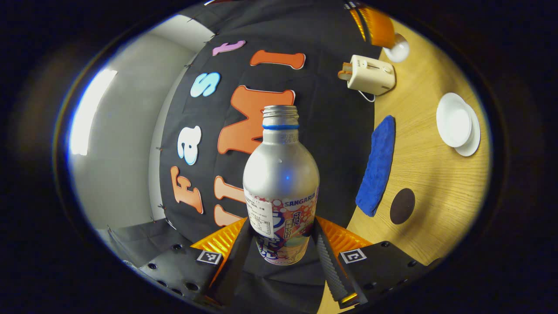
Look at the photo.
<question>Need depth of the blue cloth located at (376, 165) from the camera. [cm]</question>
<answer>37.6 centimeters</answer>
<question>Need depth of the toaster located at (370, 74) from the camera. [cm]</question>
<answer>28.2 centimeters</answer>
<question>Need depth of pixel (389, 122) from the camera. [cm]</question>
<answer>31.8 centimeters</answer>
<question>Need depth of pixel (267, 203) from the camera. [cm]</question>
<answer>9.2 centimeters</answer>
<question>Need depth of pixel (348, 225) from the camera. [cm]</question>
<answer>46.3 centimeters</answer>
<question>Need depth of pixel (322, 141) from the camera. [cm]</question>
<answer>51.9 centimeters</answer>
